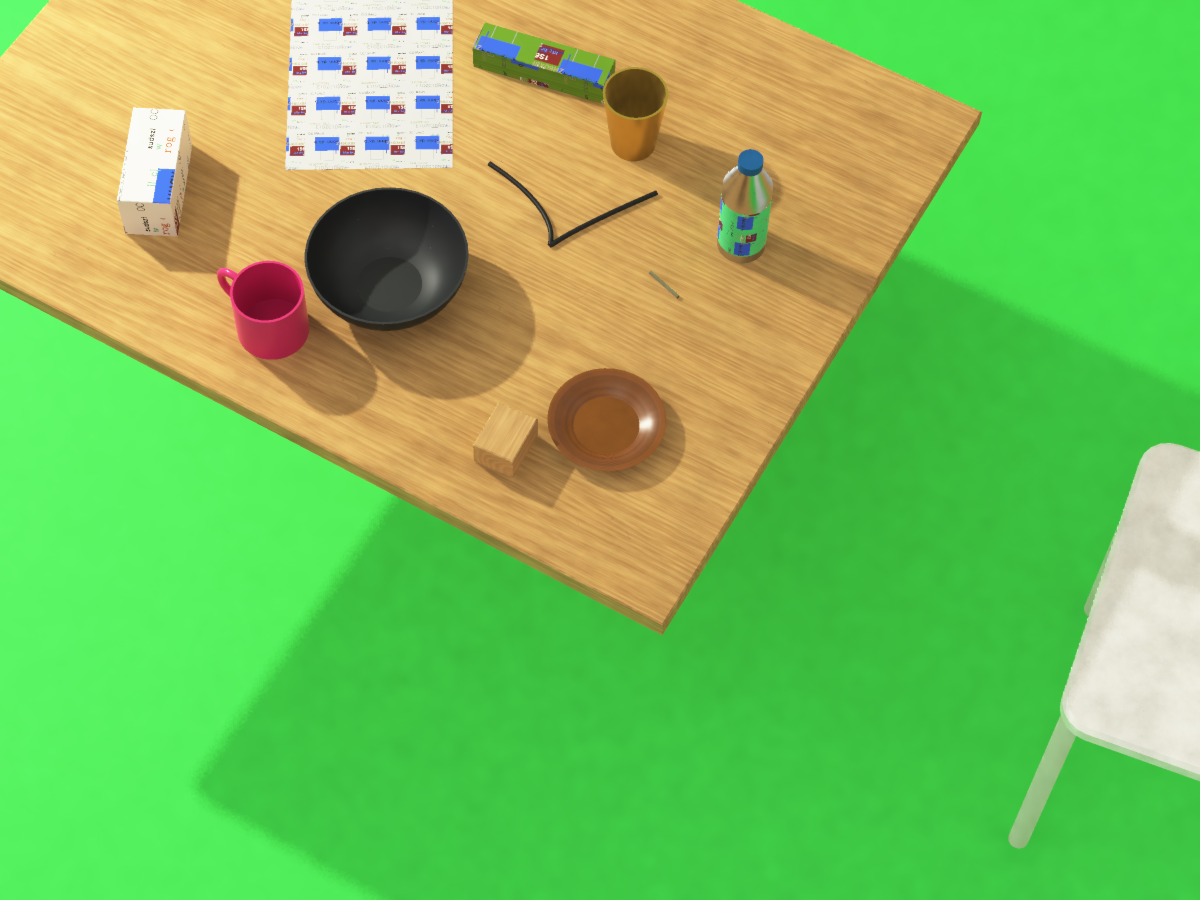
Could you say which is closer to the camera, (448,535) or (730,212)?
(730,212)

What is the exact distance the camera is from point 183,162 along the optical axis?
3214 mm

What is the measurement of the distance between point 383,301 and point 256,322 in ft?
0.593

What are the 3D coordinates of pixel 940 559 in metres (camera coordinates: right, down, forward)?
(0.501, 0.161, 3.810)

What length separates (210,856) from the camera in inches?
140.39

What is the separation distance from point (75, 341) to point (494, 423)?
3.815 ft

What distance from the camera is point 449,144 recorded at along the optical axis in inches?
129.03

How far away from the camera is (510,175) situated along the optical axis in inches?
127.92

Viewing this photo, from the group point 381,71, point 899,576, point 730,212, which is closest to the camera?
point 730,212

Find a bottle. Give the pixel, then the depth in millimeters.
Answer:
(745,209), 3096 millimeters

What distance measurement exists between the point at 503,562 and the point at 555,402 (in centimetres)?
75.8

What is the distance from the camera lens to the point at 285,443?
388.6 cm

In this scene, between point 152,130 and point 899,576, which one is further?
point 899,576

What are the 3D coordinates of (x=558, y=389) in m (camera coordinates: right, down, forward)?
(-0.049, -0.072, 3.083)

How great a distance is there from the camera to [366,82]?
3323 millimetres

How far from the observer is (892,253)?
320.9cm

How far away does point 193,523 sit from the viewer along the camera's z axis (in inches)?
150.30

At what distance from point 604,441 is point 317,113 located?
0.601m
